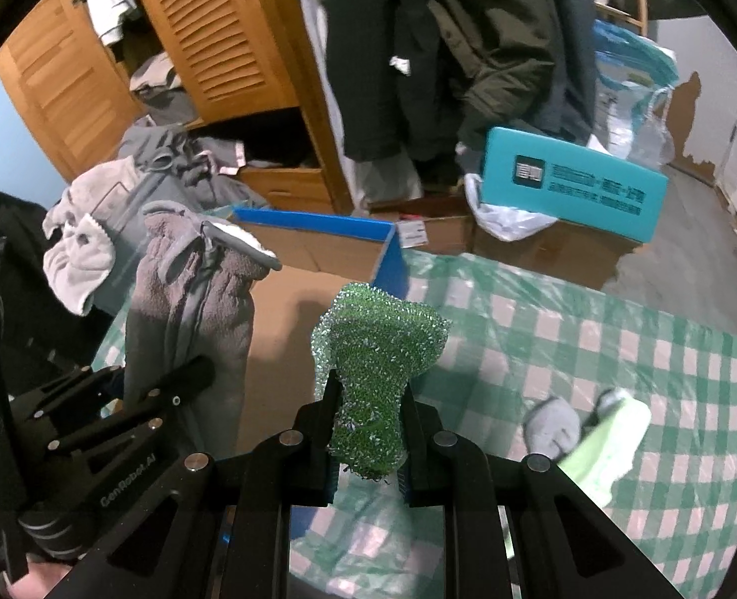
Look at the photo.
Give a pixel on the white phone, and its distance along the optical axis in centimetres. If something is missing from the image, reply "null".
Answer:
null
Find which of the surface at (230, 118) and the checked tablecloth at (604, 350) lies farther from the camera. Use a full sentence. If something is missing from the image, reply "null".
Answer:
Between the checked tablecloth at (604, 350) and the surface at (230, 118), the one that lies farther from the camera is the surface at (230, 118).
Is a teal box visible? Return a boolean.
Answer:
true
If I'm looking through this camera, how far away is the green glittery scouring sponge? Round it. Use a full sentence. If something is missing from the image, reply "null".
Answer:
Relative to the camera, the green glittery scouring sponge sits at a depth of 12 cm.
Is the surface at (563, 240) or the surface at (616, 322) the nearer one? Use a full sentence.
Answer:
Between the surface at (616, 322) and the surface at (563, 240), the nearer to the camera turns out to be the surface at (616, 322).
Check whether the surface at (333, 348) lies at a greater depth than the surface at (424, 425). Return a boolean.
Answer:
true
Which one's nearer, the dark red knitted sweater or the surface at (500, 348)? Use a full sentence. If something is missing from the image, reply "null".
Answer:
null
